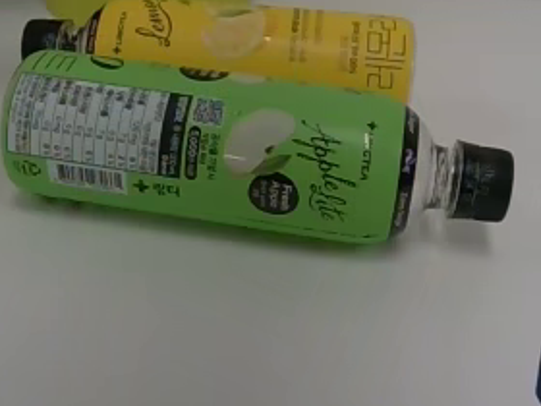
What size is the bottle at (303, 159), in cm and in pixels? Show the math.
Real size ≈ 20.3 cm
Edge pixels: (4, 114), (511, 191)
Apparent size = √((511 − 4)² + (191 − 114)²) = 513 px
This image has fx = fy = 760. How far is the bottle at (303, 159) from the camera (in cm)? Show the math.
Distance from the camera = focal length × real size ÷ apparent size = 760 × 20.3 ÷ 513 = 30.1 cm
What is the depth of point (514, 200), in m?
0.363
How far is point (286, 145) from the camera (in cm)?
28.9
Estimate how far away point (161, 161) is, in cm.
29.6
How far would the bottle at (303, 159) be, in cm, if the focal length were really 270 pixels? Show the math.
Distance from the camera = focal length × real size ÷ apparent size = 270 × 20.3 ÷ 513 = 10.7 cm
